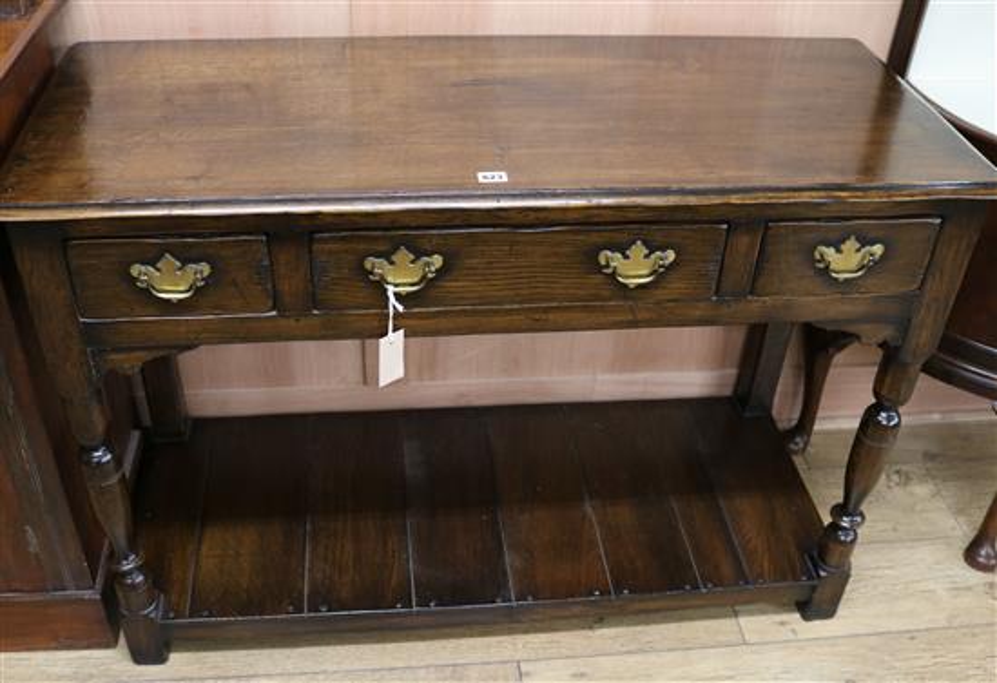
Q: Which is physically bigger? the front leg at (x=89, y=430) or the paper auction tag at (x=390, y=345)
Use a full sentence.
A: When the front leg at (x=89, y=430) is compared to the paper auction tag at (x=390, y=345), the one with the greater longest dimension is the front leg.
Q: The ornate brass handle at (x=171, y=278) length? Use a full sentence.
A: The longest side of the ornate brass handle at (x=171, y=278) is approximately 0.09 metres.
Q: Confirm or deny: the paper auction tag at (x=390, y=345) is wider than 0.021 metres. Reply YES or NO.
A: YES
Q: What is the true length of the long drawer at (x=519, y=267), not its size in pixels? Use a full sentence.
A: Along its longest axis, the long drawer at (x=519, y=267) measures 0.53 metres.
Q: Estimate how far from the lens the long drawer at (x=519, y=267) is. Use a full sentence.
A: Measured from the camera, the long drawer at (x=519, y=267) is 2.20 metres away.
